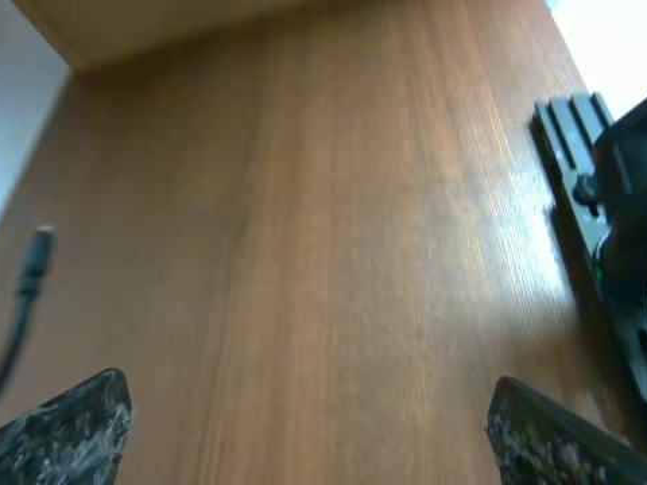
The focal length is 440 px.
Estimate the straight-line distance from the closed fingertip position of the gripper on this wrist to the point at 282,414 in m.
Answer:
0.31

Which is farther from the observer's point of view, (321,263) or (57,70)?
(57,70)

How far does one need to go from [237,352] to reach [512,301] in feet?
0.83

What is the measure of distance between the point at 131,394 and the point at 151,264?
14.9cm

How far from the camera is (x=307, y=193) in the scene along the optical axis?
0.50 metres

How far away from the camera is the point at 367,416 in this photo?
357mm

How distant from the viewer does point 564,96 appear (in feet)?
1.55

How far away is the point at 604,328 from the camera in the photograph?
34.3 cm

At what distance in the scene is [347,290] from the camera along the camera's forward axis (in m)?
0.42

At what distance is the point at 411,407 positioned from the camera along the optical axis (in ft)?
1.15

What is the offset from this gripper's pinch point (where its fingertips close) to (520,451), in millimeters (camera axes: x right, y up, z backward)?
(40, -6, 11)

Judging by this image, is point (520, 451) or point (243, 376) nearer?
point (520, 451)

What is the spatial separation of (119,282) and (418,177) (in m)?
0.36

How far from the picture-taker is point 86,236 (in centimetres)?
57.0

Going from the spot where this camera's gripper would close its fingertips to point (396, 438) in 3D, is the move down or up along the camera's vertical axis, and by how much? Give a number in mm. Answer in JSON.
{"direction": "down", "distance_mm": 120}

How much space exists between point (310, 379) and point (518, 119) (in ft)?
1.14

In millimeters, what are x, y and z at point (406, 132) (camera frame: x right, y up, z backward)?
(95, 127, -506)

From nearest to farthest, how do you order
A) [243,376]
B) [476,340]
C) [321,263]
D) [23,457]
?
1. [23,457]
2. [476,340]
3. [243,376]
4. [321,263]

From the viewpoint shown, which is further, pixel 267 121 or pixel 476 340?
pixel 267 121

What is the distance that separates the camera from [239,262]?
476mm

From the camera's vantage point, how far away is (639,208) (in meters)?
0.24

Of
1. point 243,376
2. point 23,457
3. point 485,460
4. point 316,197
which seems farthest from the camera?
point 316,197

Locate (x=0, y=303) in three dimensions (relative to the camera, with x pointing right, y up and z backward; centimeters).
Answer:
(-41.4, -7.9, -55.0)

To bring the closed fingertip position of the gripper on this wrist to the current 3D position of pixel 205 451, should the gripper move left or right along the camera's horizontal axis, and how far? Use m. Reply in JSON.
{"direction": "left", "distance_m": 0.101}

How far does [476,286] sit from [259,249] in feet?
0.74

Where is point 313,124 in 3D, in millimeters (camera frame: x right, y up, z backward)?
(-13, 150, -557)

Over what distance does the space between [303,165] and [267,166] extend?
0.05 m
